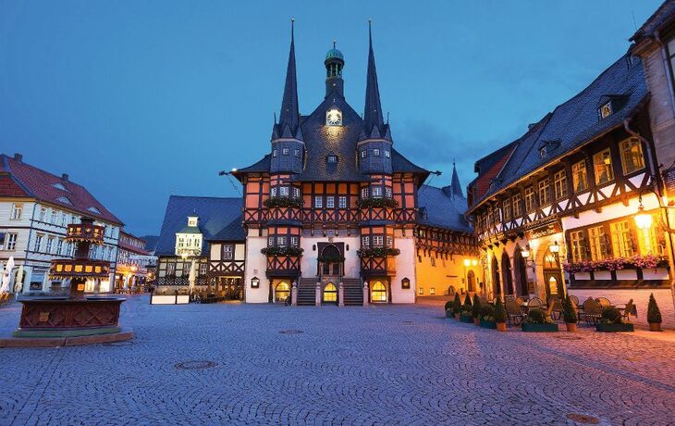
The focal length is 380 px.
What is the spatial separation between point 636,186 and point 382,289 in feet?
69.9

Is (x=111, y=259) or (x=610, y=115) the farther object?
(x=111, y=259)

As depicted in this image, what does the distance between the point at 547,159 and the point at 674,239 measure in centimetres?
711

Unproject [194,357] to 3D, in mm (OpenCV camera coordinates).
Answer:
(-3330, 3373, 8945)

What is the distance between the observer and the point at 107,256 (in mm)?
51906

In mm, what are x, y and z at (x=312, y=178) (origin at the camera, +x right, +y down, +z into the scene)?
(-2165, -3064, 33906)

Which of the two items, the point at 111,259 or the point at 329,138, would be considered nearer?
the point at 329,138

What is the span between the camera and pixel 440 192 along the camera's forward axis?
56.9 m

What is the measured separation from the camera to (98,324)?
456 inches

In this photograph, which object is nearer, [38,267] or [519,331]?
[519,331]

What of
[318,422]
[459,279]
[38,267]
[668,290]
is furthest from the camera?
[459,279]

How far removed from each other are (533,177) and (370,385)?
18576 millimetres

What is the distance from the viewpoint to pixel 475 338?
38.7 feet

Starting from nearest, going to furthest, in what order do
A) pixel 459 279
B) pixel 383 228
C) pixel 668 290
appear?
pixel 668 290, pixel 383 228, pixel 459 279

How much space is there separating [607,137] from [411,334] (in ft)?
38.0

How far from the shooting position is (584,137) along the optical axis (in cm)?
1664

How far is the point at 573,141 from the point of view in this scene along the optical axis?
722 inches

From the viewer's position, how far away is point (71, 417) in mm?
5086

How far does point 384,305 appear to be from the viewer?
3034cm

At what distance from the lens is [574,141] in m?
17.9

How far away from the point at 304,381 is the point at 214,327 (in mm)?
9231

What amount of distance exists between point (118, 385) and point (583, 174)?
19030 mm

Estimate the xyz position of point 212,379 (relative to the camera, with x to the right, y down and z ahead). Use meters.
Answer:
(-2.30, 3.04, 7.03)
